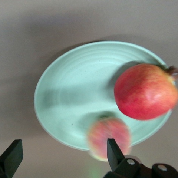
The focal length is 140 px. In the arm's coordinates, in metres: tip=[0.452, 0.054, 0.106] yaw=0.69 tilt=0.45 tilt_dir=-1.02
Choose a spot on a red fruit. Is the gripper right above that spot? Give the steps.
Red fruit: pixel (145, 91)
Going straight down, the gripper lands at: (71, 92)
Error right in the image ~ 0.087 m
Error up in the image ~ 0.052 m
Image right, in the arm's axes = (cos(yaw), sin(yaw)) = (cos(0.69), sin(0.69)) = (0.771, 0.637)
Image up, in the arm's axes = (-sin(yaw), cos(yaw)) = (-0.637, 0.771)
Move = error right * image right + error up * image up = 0.087 * (0.771, 0.637) + 0.052 * (-0.637, 0.771) = (0.034, 0.096) m
Target = tip + move = (0.452, 0.054) + (0.034, 0.096) = (0.486, 0.150) m
Distance to move = sqrt(0.034**2 + 0.096**2) = 0.102 m
Lined up (within 0.02 m)? 0.102 >= 0.02, so no
